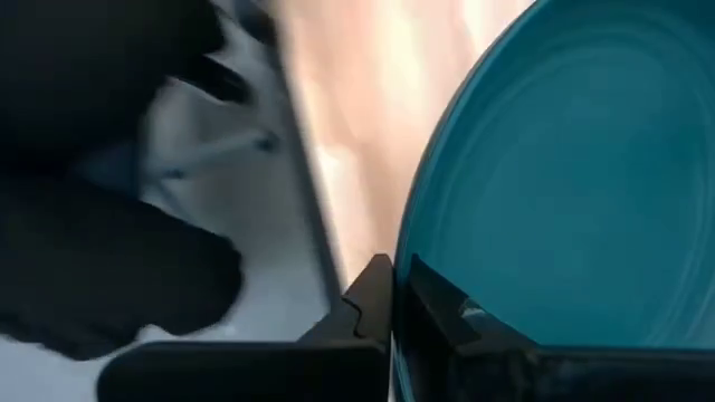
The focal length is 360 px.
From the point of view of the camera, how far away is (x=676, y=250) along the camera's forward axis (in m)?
0.146

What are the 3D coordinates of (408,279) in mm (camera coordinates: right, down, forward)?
(11, 18, 85)

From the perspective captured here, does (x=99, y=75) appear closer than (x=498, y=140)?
No

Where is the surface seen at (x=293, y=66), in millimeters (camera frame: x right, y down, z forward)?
(-54, -111, 293)

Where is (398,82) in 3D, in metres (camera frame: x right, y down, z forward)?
(0.030, -0.094, 0.284)

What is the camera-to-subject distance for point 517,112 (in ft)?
0.375

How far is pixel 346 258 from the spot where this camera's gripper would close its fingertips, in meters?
0.195

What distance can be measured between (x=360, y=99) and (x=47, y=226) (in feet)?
1.023

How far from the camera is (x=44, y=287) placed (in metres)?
0.336

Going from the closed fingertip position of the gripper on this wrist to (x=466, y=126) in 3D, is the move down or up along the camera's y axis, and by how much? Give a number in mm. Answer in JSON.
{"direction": "up", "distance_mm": 41}

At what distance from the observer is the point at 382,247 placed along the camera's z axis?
0.974ft

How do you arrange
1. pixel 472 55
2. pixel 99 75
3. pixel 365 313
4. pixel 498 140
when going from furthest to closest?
pixel 99 75 → pixel 472 55 → pixel 498 140 → pixel 365 313

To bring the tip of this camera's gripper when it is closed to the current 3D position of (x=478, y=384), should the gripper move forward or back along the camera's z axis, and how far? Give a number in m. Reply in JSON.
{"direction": "back", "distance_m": 0.061}

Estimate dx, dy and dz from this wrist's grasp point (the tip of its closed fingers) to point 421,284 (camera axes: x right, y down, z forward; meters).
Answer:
(0.003, 0.000, -0.028)

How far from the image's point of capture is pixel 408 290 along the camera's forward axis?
8.3 cm

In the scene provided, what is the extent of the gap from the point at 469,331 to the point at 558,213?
8.7 centimetres

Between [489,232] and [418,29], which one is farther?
[418,29]

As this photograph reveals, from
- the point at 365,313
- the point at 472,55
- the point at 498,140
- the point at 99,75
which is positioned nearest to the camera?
the point at 365,313

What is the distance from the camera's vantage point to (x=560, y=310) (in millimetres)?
137

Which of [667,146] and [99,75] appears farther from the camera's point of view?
[99,75]

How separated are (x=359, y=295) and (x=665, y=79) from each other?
0.437 ft

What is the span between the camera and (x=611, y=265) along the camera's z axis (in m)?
0.140

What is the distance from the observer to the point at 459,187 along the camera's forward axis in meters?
0.116

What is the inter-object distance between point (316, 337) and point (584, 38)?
119mm

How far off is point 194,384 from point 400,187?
263 mm

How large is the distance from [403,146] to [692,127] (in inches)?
7.04

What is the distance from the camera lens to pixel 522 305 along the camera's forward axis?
0.132 m
